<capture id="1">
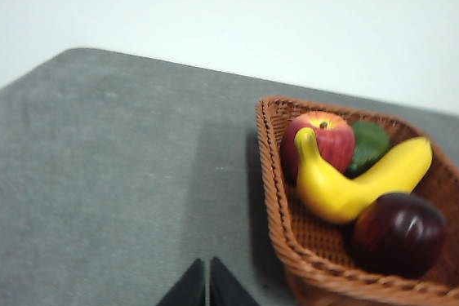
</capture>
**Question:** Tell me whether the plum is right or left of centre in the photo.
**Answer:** right

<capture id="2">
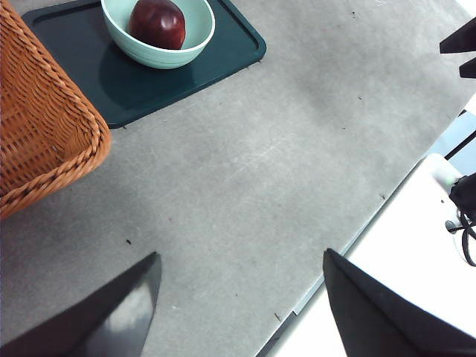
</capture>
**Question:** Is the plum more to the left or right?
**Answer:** left

